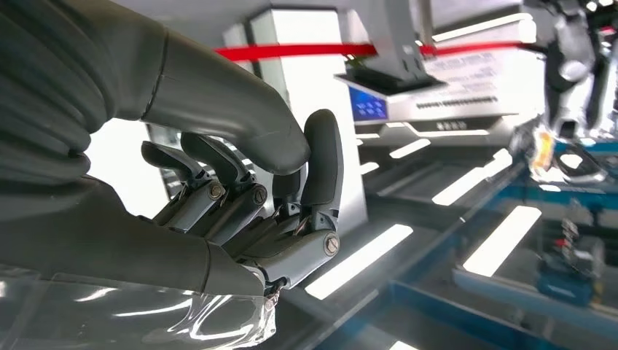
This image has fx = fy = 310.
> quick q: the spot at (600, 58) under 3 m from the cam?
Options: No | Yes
Yes
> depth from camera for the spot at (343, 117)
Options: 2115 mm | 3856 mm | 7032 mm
3856 mm
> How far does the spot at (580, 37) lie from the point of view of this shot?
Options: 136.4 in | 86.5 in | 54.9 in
54.9 in
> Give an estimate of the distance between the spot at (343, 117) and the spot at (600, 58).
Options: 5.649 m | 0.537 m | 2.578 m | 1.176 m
2.578 m
